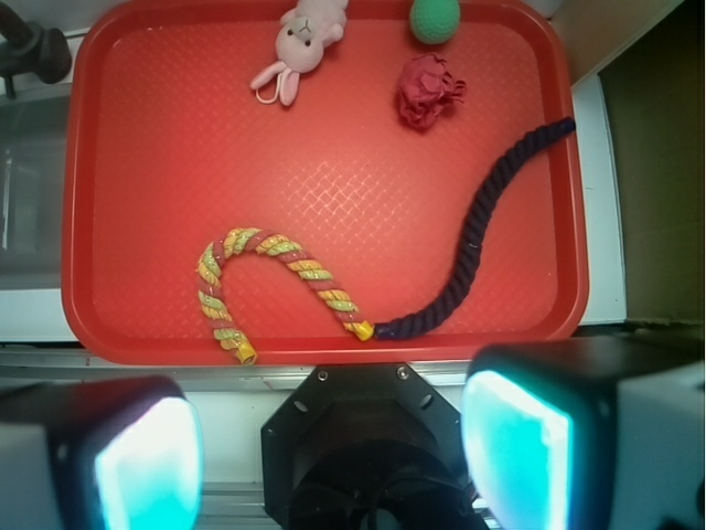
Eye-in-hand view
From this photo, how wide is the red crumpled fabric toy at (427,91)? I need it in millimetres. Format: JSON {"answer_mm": 44}
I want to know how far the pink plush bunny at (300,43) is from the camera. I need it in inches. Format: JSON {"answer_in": 10.3}
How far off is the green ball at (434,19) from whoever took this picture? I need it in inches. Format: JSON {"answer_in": 10.4}
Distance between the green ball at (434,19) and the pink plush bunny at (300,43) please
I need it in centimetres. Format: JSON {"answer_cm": 10.4}
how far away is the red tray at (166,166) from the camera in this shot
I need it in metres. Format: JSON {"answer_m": 0.279}
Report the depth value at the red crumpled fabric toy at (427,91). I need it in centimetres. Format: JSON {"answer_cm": 24.6}
